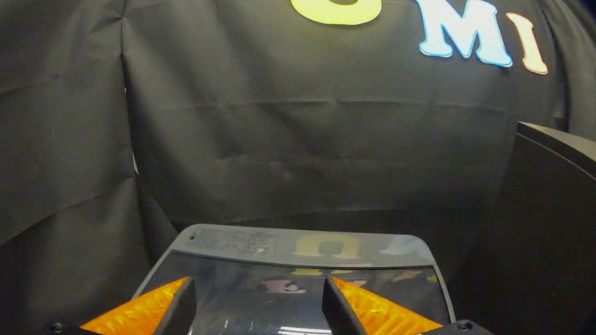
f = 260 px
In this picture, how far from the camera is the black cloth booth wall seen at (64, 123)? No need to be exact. 17 inches
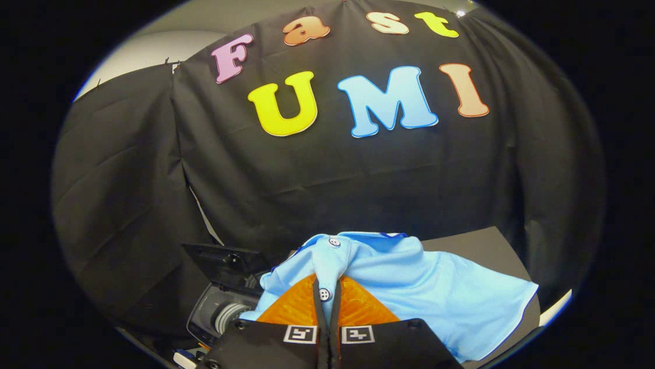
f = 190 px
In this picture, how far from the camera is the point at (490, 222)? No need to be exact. 29 inches
